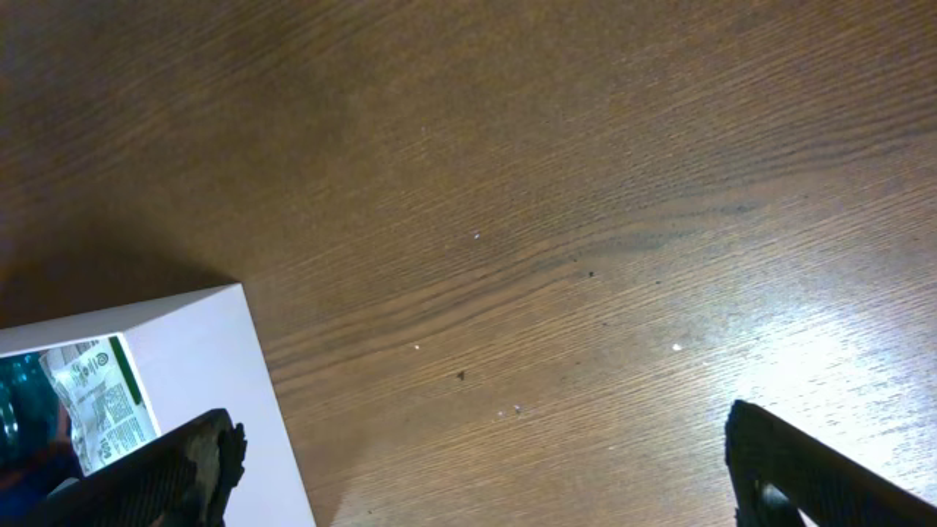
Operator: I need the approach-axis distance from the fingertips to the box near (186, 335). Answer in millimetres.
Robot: About 125 mm, forward only.
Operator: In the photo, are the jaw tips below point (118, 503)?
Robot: No.
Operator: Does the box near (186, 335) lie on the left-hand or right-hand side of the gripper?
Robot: Easy: left.
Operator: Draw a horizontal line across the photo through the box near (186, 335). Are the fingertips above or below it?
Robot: In the photo, the fingertips are below the box near (186, 335).
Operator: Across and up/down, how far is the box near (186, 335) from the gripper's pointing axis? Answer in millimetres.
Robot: Go 138 mm left and 59 mm down.
